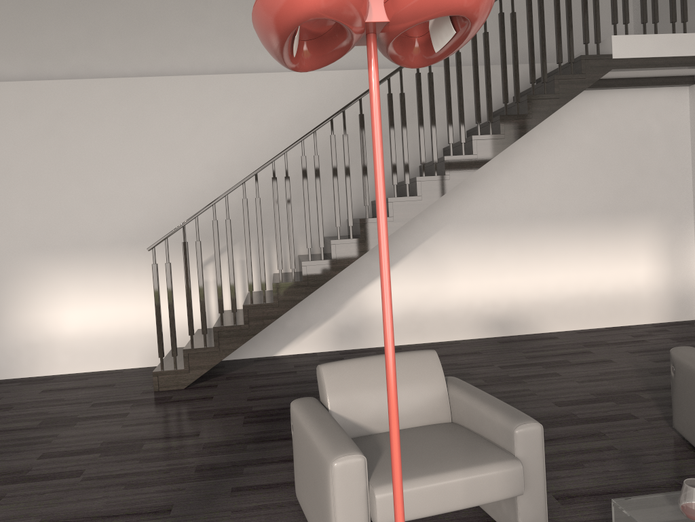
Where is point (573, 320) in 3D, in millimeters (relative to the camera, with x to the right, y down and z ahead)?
(2561, 935, 6806)

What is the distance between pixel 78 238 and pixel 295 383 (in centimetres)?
277

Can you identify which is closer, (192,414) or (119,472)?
(119,472)

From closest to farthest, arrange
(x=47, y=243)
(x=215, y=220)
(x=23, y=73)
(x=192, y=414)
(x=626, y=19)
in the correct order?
1. (x=192, y=414)
2. (x=215, y=220)
3. (x=626, y=19)
4. (x=47, y=243)
5. (x=23, y=73)

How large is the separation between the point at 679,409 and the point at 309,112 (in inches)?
173

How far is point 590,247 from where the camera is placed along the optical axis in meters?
6.80

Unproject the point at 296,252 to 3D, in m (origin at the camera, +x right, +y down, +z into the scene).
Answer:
(-0.54, 0.16, 6.43)

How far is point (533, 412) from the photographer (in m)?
4.21

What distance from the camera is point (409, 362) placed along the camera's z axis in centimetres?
310

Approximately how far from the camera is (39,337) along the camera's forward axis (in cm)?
616

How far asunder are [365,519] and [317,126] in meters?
3.75

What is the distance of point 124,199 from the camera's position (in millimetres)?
6212

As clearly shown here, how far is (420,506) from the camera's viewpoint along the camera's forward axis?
231 cm

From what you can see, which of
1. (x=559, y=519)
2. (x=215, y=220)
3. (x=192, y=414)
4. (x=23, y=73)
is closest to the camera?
(x=559, y=519)

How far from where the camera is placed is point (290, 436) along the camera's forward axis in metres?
4.04

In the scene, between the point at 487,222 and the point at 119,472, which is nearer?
the point at 119,472

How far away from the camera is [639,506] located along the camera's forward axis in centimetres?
215

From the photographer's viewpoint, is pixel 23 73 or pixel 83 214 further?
pixel 23 73

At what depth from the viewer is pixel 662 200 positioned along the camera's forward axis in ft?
22.6

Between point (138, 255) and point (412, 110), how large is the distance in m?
3.28

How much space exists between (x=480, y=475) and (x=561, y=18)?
6898mm

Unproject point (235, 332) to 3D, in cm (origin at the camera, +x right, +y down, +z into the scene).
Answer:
(-101, 85, 540)

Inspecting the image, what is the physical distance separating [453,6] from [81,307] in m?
6.23
